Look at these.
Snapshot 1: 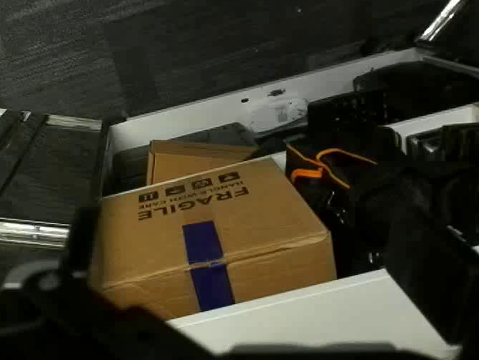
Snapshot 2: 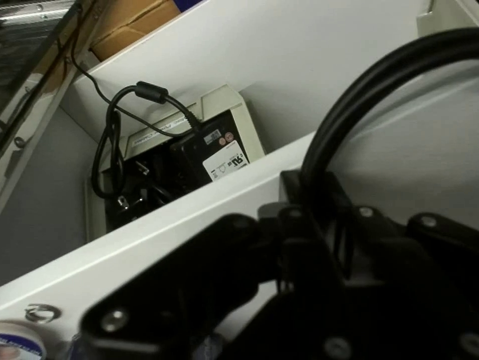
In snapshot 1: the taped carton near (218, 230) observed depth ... 794 millimeters
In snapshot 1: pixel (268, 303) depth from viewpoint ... 624 millimeters
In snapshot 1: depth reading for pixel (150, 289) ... 713 millimeters
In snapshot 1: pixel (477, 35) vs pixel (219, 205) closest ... pixel (219, 205)
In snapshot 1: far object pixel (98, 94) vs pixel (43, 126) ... pixel (98, 94)
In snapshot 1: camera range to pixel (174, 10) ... 1499 millimeters
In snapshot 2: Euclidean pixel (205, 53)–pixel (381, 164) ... 363 millimeters
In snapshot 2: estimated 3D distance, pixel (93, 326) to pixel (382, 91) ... 118 millimeters
